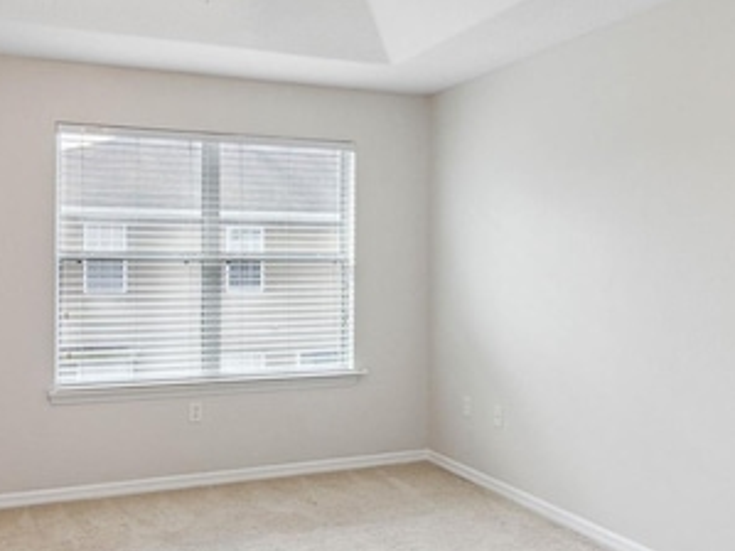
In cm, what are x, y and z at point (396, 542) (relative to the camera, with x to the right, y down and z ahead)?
(13, 126, 351)

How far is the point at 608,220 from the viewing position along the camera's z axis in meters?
3.64

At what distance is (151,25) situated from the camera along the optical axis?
3.55 metres

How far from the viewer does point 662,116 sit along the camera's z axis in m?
3.36

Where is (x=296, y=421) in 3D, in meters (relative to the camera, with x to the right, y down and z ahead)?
(-0.45, 0.91, 4.59)

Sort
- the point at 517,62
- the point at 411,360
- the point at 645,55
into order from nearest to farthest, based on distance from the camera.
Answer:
the point at 645,55, the point at 517,62, the point at 411,360

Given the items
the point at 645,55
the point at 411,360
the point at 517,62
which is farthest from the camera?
the point at 411,360

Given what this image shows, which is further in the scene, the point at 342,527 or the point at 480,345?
the point at 480,345

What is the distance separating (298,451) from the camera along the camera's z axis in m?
4.59

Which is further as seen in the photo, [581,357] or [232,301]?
[232,301]

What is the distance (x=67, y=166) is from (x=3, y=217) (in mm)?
446

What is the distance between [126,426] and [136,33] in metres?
2.11

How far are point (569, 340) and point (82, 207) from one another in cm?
268

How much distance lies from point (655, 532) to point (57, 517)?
2841mm

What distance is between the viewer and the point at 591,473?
3.68 m

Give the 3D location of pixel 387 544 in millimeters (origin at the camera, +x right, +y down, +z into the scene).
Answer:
(82, 1260, 3478)

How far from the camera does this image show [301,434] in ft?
15.1

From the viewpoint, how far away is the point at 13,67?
3.86 meters

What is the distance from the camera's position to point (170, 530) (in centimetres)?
356

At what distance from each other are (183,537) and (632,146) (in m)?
2.75

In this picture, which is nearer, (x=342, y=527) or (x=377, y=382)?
(x=342, y=527)

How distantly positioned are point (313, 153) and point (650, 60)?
2.03 metres

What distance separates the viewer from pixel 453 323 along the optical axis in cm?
476
